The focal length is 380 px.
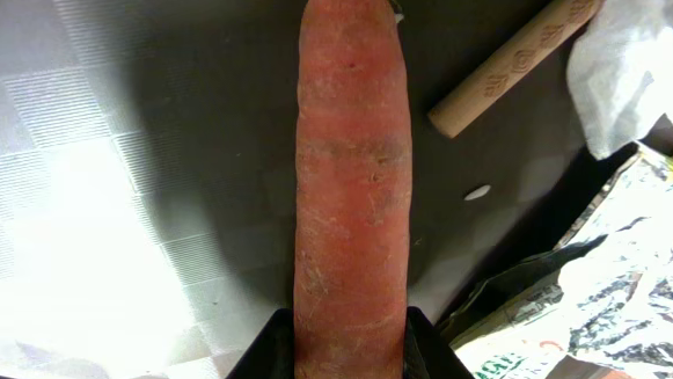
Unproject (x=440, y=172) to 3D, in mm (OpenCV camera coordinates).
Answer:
(25, -4, 90)

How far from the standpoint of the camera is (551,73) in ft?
0.28

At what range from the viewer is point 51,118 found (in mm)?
68

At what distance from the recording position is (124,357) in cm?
9.5

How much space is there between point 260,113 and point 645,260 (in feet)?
0.37

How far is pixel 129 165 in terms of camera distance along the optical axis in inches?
2.94

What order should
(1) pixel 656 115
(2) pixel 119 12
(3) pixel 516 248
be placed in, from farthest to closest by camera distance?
(3) pixel 516 248
(1) pixel 656 115
(2) pixel 119 12

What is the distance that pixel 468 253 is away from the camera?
0.10 metres

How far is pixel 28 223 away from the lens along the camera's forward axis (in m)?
0.07

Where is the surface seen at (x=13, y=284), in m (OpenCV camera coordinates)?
(-0.068, 0.020, 0.080)

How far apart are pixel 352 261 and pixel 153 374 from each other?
0.07m

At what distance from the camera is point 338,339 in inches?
2.95

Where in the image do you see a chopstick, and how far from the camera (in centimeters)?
(516, 62), 7.6 centimeters

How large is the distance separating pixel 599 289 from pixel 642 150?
0.139 feet

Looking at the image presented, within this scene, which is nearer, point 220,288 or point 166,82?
point 166,82

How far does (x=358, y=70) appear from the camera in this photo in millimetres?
67

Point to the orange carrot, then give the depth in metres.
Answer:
(350,160), 0.070 metres

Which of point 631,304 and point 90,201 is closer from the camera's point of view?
point 90,201

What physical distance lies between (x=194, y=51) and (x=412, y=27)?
42mm
